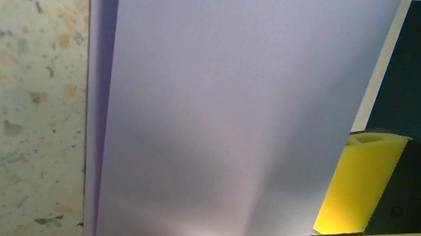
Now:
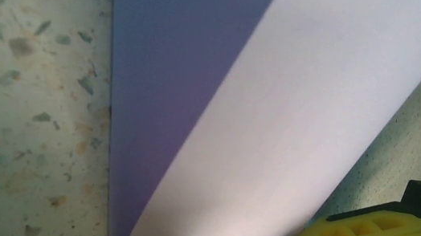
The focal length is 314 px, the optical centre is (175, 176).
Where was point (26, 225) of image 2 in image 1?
[6, 121]
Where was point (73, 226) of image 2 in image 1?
[54, 130]
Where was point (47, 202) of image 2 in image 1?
[28, 98]
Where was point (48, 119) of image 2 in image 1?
out of view
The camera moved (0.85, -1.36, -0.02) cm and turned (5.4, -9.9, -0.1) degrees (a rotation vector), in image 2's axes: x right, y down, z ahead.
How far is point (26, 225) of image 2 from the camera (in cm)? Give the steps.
In image 1: (6, 121)
Lens distortion: small
Corrected for the turn = (6, 121) rotated by (-5.4, 9.9, 0.1) degrees = (72, 154)
Parallax in y = 154 − 225 = -71 px
Pixels from centre = 154 − 176 = -22 px
Depth = (focal length × move down − pixels from centre × move ahead) / parallax = (314 × (-1.36) − (-22) × (-0.02)) / (-71) = (-427.04 − 0.44) / (-71) = -427.48 / (-71) = 6.0 cm
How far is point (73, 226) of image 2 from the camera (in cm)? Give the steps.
In image 1: (54, 130)
Lens distortion: small
Corrected for the turn = (54, 130) rotated by (-5.4, 9.9, 0.1) degrees = (114, 161)
Parallax in y = 161 − 226 = -65 px
Pixels from centre = 161 − 176 = -15 px
Depth = (focal length × move down − pixels from centre × move ahead) / parallax = (314 × (-1.36) − (-15) × (-0.02)) / (-65) = (-427.04 − 0.3) / (-65) = -427.34 / (-65) = 6.6 cm
